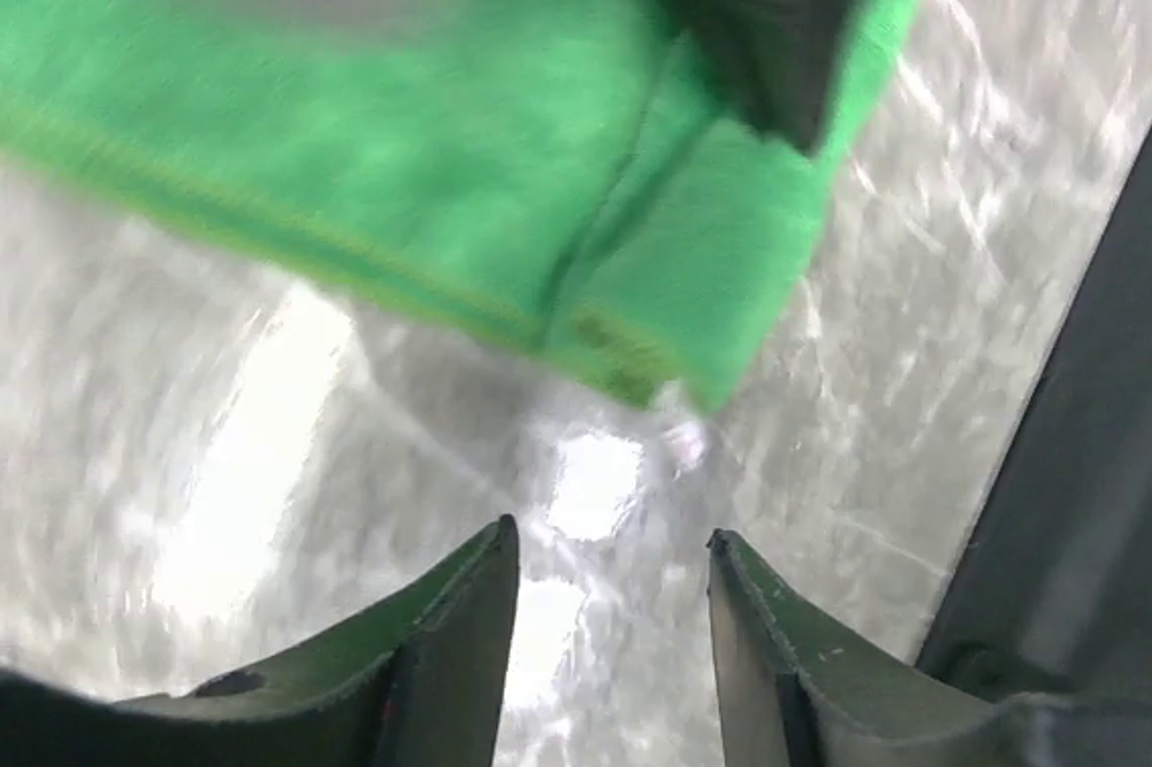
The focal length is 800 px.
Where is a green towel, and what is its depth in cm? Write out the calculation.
Position in the image: (533, 177)
Endpoints: (75, 185), (829, 185)
Apparent size = 829 - 75 = 754 px
True size ≈ 20.8 cm
Depth = focal length * true size / apparent size = 800 * 20.8 / 754 = 22.1 cm
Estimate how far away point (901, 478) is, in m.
0.288
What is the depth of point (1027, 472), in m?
0.300
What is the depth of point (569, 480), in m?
0.257
